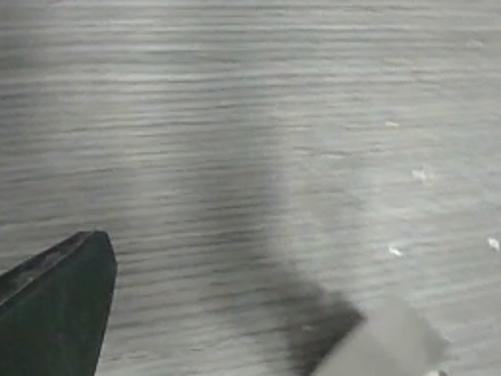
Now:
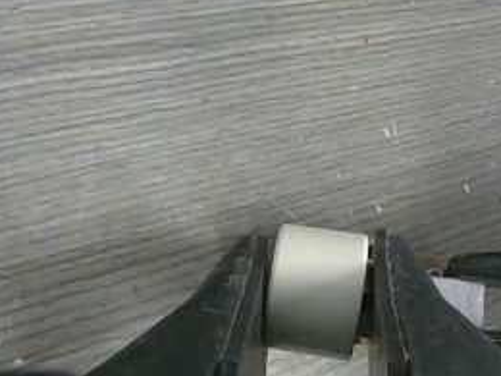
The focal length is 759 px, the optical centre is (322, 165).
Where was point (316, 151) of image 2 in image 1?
[339, 184]
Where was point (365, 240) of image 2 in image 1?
moved
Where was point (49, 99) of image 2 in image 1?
[71, 98]
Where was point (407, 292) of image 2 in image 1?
on the gripper
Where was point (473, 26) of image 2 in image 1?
out of view
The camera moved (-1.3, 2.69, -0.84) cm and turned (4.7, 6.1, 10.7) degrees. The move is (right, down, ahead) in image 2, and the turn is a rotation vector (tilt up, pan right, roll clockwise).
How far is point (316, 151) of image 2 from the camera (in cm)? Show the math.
Same point in image 1: (339, 184)
Lens distortion: small
With the camera's turn undone = (339, 184) rotated by (-4.7, -6.1, -10.7) degrees = (267, 250)
Disparity in y = 250 - 151 = 99 px
Pixels from centre = 250 - 165 = 85 px
Depth = (focal length * move down - pixels from centre * move ahead) / disparity = (759 * 2.69 - 85 * (-0.84)) / 99 = (2041.71 - (-71.4)) / 99 = 2113.11 / 99 = 21.3 cm
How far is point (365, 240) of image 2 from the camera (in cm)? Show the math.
Same point in image 1: it moved, so can't triangulate
Depth by eye ≈ 13.1 cm
